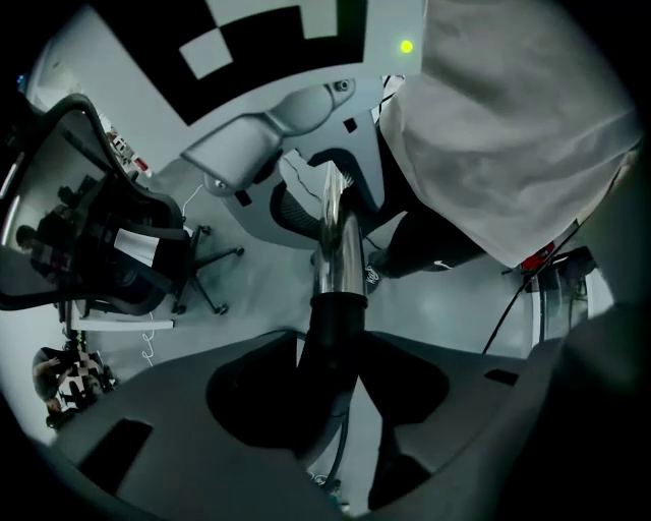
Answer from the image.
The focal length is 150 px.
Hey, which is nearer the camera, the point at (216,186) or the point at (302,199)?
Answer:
the point at (216,186)
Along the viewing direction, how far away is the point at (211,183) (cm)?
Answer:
7 centimetres
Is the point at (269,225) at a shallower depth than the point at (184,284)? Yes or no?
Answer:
yes
